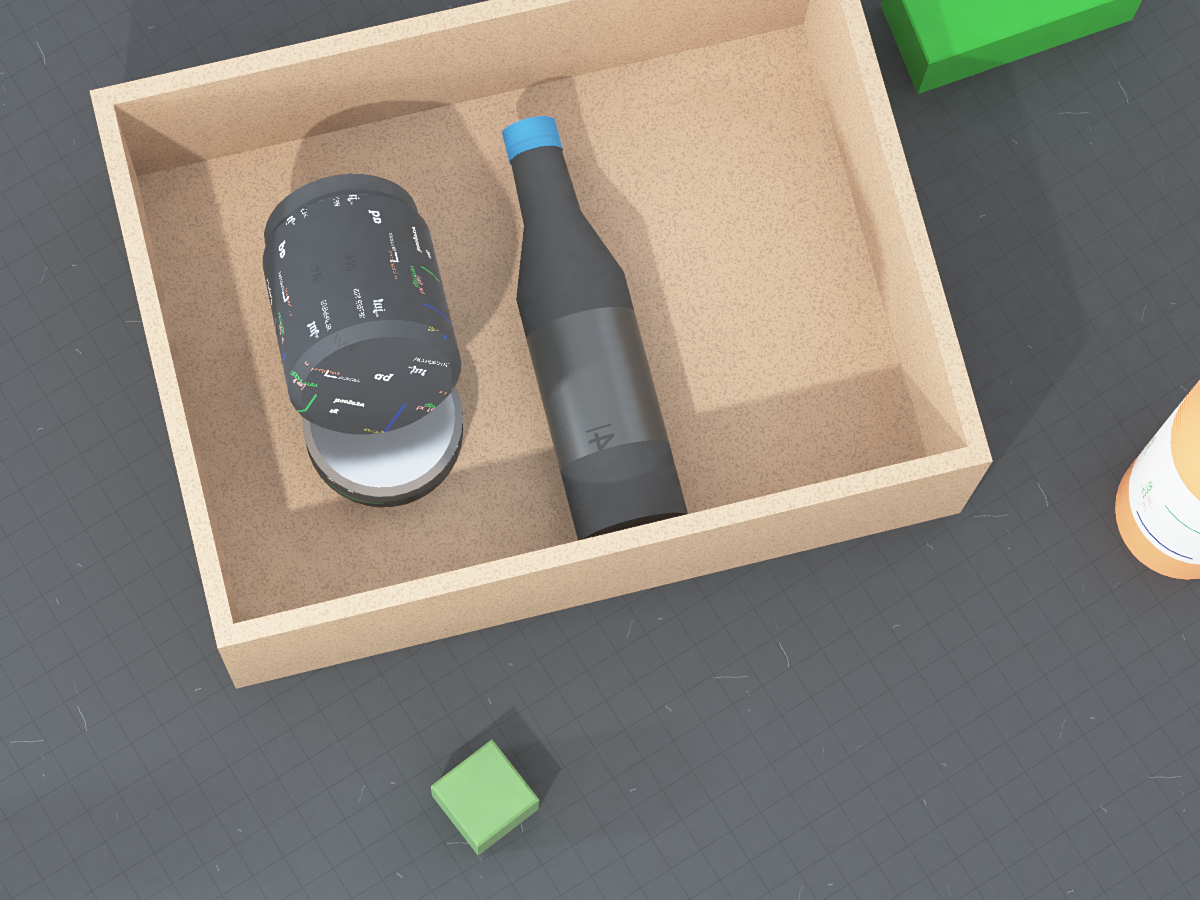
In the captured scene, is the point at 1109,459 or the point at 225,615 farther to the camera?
the point at 1109,459

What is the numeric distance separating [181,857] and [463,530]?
0.23 metres

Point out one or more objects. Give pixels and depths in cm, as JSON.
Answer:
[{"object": "jar", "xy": [358, 305], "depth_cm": 166.6}, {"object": "block", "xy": [485, 797], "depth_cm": 170.8}]

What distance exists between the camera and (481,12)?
5.657ft

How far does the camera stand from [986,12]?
5.932ft

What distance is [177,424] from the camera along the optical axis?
166.7 cm

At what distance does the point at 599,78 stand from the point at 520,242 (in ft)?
0.34

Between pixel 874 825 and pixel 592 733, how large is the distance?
0.16 m

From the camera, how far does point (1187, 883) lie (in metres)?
1.75

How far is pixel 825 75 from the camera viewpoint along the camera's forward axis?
1824 mm

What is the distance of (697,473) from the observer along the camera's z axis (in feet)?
5.87

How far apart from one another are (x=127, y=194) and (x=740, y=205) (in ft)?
1.13

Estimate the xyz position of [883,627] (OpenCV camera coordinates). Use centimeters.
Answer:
(15.2, 9.5, 177.6)

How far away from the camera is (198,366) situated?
179.5 cm

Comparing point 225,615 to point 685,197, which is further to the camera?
point 685,197

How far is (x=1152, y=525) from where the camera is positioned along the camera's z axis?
1729mm

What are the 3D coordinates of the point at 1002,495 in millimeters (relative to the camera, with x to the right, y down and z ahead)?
(218, 25, 1795)
